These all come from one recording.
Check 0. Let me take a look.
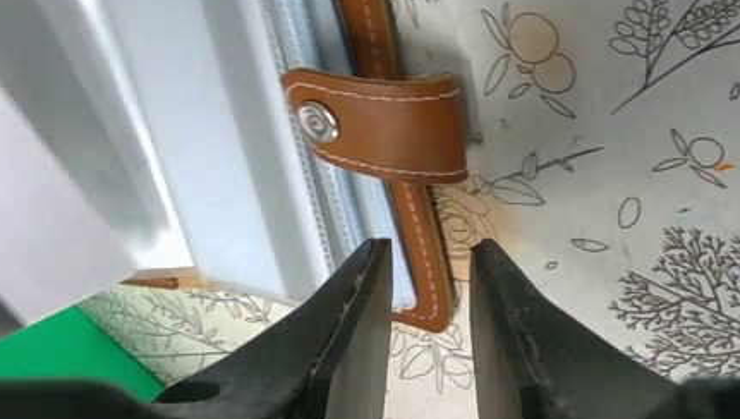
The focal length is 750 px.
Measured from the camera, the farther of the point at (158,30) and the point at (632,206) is the point at (158,30).
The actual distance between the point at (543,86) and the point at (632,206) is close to 1.1 in.
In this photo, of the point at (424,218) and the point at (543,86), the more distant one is the point at (424,218).
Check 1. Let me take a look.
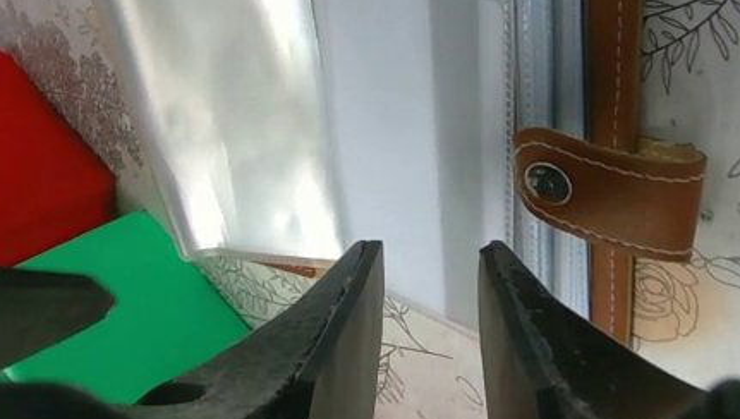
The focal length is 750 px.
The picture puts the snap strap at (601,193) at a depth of 5.3 in.
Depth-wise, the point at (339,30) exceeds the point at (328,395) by 3.7 in.
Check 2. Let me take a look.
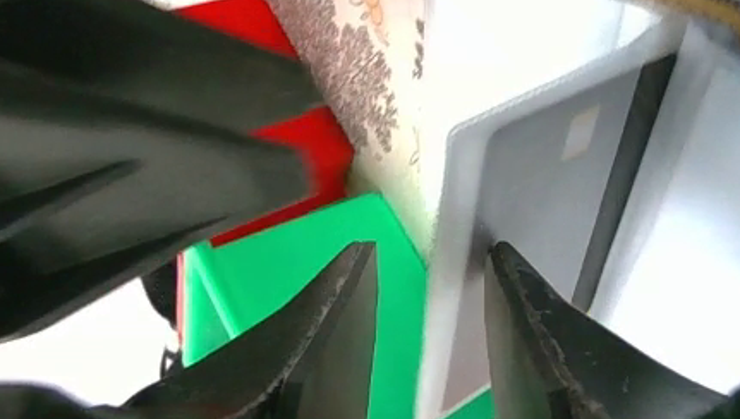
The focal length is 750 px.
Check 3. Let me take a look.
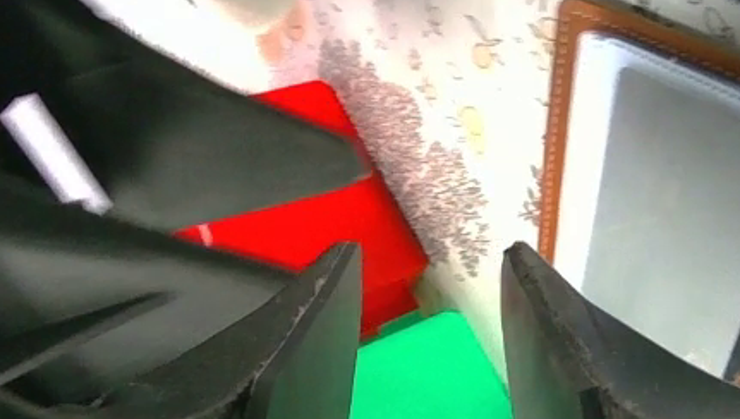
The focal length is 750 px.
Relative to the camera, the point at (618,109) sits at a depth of 6.8 in.
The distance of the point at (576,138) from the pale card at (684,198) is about 1.6 in.
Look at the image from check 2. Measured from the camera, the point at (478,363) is 7.0 in away.
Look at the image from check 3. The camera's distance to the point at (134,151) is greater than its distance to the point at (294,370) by 4.8 in.
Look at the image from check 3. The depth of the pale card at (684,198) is 6.4 in.
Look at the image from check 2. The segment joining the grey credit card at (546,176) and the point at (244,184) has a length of 2.5 in.
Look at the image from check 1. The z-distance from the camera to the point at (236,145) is 8.4 in.
